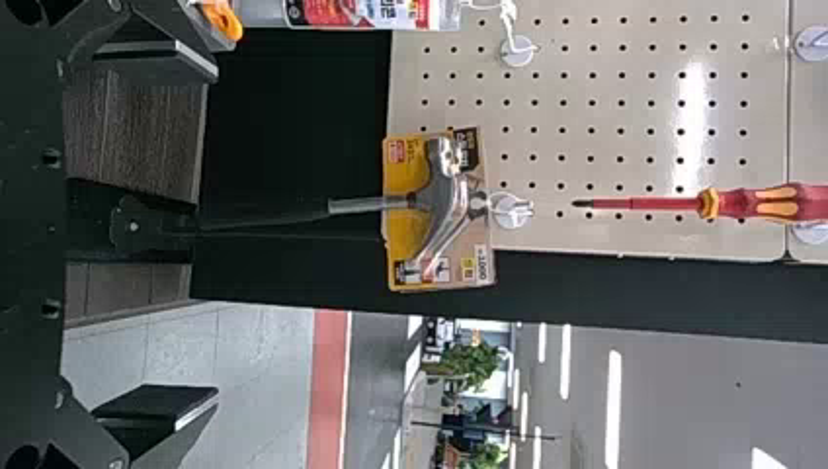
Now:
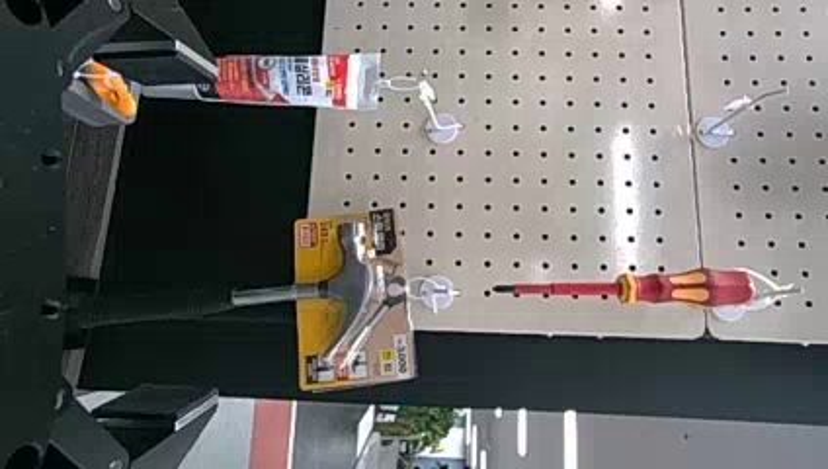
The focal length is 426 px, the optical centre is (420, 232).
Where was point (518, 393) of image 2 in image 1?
[586, 310]
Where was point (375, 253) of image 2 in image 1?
[459, 168]
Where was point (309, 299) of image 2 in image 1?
[398, 210]
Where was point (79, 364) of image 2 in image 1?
[189, 274]
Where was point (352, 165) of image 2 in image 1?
[428, 90]
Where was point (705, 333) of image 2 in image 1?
[785, 255]
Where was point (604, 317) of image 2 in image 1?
[677, 239]
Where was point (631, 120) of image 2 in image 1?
[721, 34]
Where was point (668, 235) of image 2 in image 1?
[752, 157]
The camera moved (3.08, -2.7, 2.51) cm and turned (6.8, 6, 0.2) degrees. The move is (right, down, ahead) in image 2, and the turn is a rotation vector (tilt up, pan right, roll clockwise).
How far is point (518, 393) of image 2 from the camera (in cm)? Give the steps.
Same point in image 1: (586, 310)
Lens distortion: small
With the camera's turn undone = (586, 310) rotated by (-6.8, -6, -0.2) degrees = (541, 359)
Shift in y = 359 − 393 = -34 px
Pixels from centre = 359 − 232 = 127 px
Depth = (focal length × move down − pixels from centre × move ahead) ÷ shift = (426 × (-2.7) − 127 × 2.51) ÷ (-34) = (-1150.2 − 318.77) ÷ (-34) = -1468.97 ÷ (-34) = 43.2 cm
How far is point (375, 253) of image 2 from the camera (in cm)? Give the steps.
Same point in image 1: (459, 168)
Lens distortion: small
With the camera's turn undone = (459, 168) rotated by (-6.8, -6, -0.2) degrees = (414, 219)
Shift in x = 414 − 375 = 39 px
Pixels from centre = 414 − 420 = -6 px
Depth = (focal length × move right − pixels from centre × move ahead) ÷ shift = (426 × 3.08 − (-6) × 2.51) ÷ 39 = (1312.08 − (-15.06)) ÷ 39 = 1327.14 ÷ 39 = 34.0 cm
